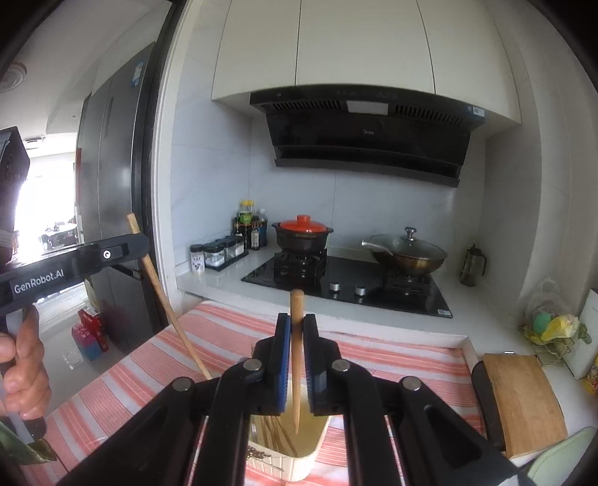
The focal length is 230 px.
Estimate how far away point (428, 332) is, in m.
0.55
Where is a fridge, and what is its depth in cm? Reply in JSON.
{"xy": [113, 188], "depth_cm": 76.7}
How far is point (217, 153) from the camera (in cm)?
92.2
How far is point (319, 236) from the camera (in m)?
0.88
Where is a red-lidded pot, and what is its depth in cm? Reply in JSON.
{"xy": [302, 235], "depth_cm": 85.7}
